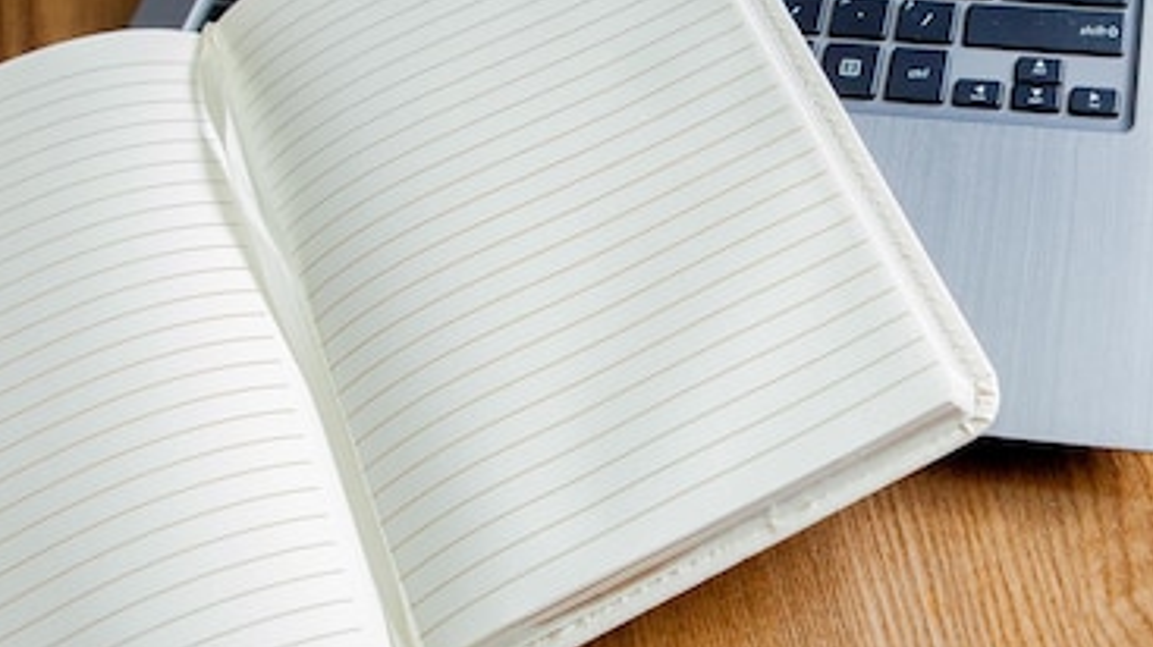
Prompt: What's the distance between the keyboard key near 1044,29 and the spot at 334,560 (mm)?
Response: about 256 millimetres

Prompt: Can you tell how far the keyboard key near 1044,29 is from the camera (mm)?
Response: about 734 millimetres

Prompt: Which sits closer to the camera, the spot at 334,560 or the spot at 1010,10, in this frame?
Response: the spot at 334,560

Prompt: What's the range from the camera to the spot at 1060,359 (mm)?
Response: about 676 millimetres

Prompt: how far between the spot at 1010,10 and the spot at 1060,359
(Unit: mm)
Response: about 117 millimetres

